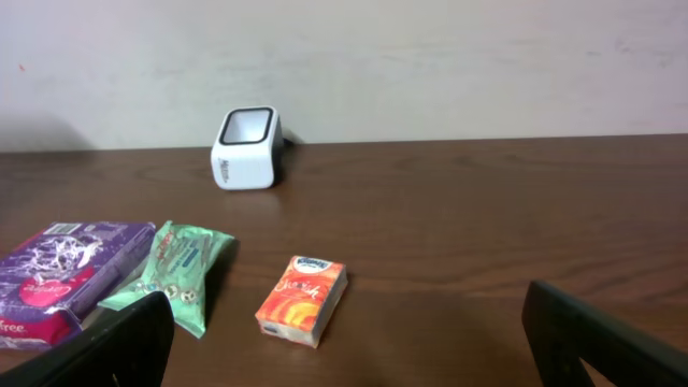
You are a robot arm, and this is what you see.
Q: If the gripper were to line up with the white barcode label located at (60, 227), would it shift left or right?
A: left
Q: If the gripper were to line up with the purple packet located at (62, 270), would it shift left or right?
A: left
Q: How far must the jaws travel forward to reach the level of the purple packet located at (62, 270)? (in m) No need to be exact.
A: 0.17
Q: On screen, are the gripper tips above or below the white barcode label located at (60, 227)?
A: below
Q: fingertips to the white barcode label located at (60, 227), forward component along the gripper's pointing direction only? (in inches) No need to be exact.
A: 9
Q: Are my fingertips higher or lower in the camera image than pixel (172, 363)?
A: higher
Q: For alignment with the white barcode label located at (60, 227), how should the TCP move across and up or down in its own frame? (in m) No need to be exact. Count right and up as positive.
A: [-0.29, -0.11]
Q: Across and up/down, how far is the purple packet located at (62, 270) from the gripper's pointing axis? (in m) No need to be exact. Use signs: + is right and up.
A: [-0.24, -0.11]
